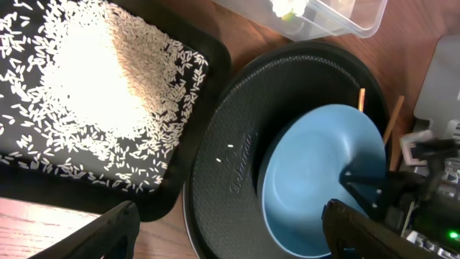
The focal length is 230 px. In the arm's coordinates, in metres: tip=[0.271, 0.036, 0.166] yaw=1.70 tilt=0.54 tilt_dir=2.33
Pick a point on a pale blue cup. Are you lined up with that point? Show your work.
Pale blue cup: at (331, 142)
Spot straight below the gripper: (159, 138)
Gap right in the image ≈ 0.246 m
Gap up in the image ≈ -0.021 m
Image right, in the arm's axes = (cos(yaw), sin(yaw)) = (cos(1.70), sin(1.70)) = (-0.129, 0.992)
Image up, in the arm's axes = (-sin(yaw), cos(yaw)) = (-0.992, -0.129)
Move = gap right × image right + gap up × image up = 0.246 × (-0.129, 0.992) + (-0.021) × (-0.992, -0.129) = (-0.011, 0.247) m
New position = tip + move = (0.271, 0.036) + (-0.011, 0.247) = (0.260, 0.283) m
Length of the move = √((-0.011)² + 0.247²) = 0.247 m
Lined up (within 0.02 m)? 0.247 ≥ 0.02, so no
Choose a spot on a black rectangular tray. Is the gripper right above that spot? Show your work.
Black rectangular tray: at (27, 185)
Spot straight below the gripper: (159, 138)
Gap right in the image ≈ -0.113 m
Gap up in the image ≈ -0.032 m
Image right, in the arm's axes = (cos(yaw), sin(yaw)) = (cos(1.70), sin(1.70)) = (-0.129, 0.992)
Image up, in the arm's axes = (-sin(yaw), cos(yaw)) = (-0.992, -0.129)
Move = gap right × image right + gap up × image up = -0.113 × (-0.129, 0.992) + (-0.032) × (-0.992, -0.129) = (0.046, -0.108) m
New position = tip + move = (0.271, 0.036) + (0.046, -0.108) = (0.317, -0.072) m
Length of the move = √(0.046² + (-0.108)²) = 0.117 m
Lined up (within 0.02 m)? 0.117 ≥ 0.02, so no
